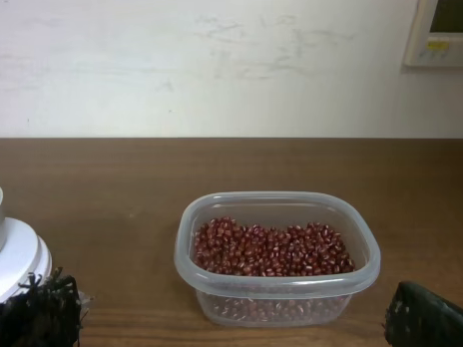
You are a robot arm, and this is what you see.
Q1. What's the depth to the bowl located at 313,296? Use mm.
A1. Approximately 226 mm.

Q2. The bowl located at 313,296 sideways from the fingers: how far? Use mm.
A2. Right by 52 mm.

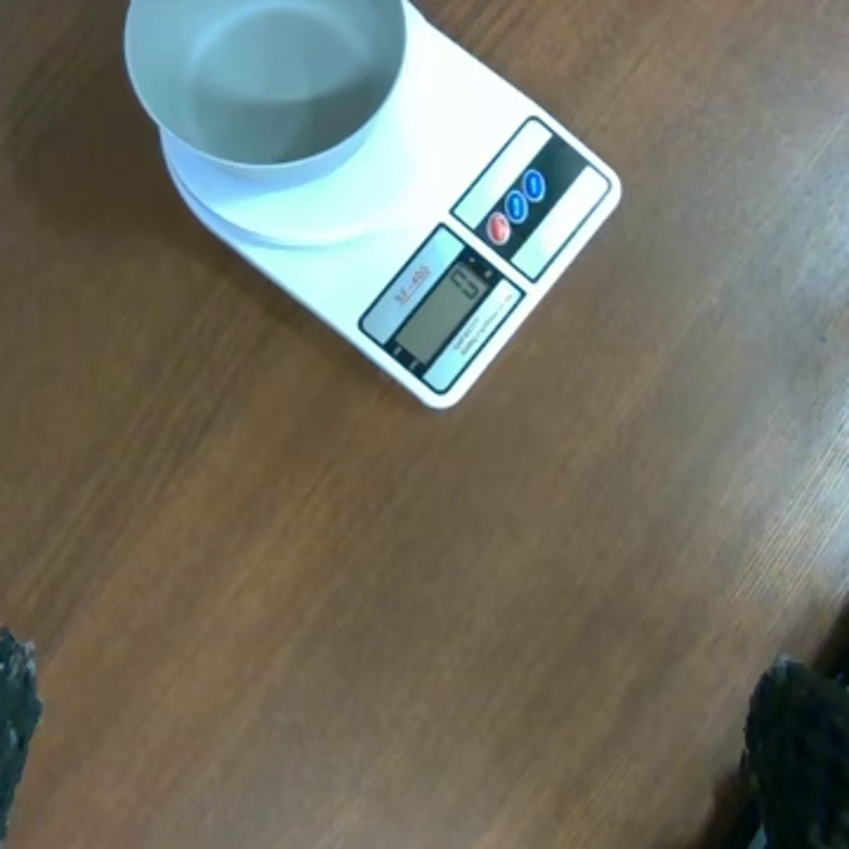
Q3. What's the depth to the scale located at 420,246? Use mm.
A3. Approximately 378 mm.

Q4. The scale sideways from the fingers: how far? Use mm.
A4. Right by 8 mm.

